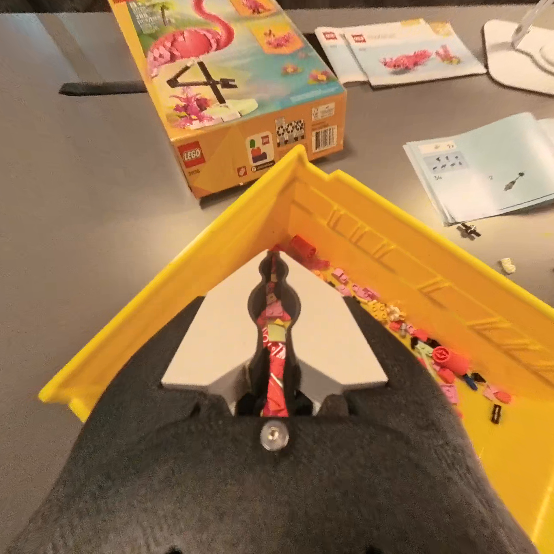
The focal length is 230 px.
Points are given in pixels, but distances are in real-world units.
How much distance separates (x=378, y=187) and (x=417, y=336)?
179 mm

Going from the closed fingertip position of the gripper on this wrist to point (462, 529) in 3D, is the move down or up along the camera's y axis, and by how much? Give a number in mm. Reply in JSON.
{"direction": "down", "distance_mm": 57}

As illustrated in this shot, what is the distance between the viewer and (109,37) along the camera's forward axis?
1.128 feet

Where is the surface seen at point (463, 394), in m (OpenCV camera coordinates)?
(0.175, 0.110, 0.218)

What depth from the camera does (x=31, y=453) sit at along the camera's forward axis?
188mm

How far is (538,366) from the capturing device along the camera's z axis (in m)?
0.173

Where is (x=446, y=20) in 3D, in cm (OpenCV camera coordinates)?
(29.3, -44.3, 40.2)

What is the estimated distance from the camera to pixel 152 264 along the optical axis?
0.796ft

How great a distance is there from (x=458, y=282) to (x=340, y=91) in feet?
0.735

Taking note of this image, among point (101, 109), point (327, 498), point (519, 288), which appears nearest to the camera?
point (327, 498)

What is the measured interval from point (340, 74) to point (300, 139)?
17.6cm

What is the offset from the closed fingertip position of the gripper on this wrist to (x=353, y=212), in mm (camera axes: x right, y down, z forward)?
(59, -34, 27)

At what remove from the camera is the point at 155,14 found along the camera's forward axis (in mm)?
266

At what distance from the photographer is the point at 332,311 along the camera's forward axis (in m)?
0.089

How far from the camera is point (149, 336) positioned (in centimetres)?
15.4

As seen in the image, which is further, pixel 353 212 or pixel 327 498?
pixel 353 212

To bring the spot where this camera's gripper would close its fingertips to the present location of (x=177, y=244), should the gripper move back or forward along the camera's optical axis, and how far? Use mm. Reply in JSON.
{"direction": "forward", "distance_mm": 99}

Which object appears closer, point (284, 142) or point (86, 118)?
point (284, 142)

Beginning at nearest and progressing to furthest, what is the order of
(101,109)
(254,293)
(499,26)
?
(254,293) → (101,109) → (499,26)

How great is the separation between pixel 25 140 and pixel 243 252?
320mm

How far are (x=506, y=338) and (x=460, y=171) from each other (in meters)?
0.233

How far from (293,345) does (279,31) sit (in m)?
0.364

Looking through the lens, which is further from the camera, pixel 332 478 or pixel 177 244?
pixel 177 244

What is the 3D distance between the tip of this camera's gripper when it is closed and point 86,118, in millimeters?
339

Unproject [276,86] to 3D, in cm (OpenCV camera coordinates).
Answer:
(0.0, -19.7, 24.1)

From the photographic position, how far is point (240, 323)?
8.3cm

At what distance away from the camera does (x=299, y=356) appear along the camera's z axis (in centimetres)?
7.2
